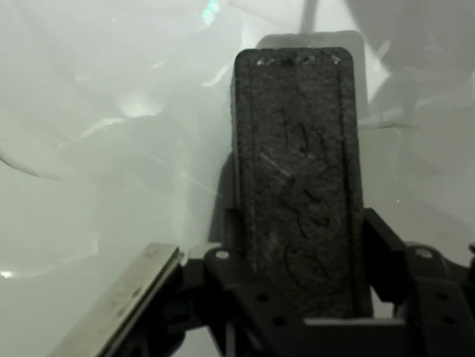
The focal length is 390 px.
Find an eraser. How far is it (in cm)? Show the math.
Location: (299, 162)
Endpoints: (235, 188), (360, 179)
Apparent span = sqrt((360 - 235)**2 + (188 - 179)**2) = 125 px
Real span ~ 5.2 cm
Depth = focal length * real span / apparent span = 390 * 5.2 / 125 = 16.2 cm
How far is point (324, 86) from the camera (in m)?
0.170
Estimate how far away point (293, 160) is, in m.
0.166
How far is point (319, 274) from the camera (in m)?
0.159
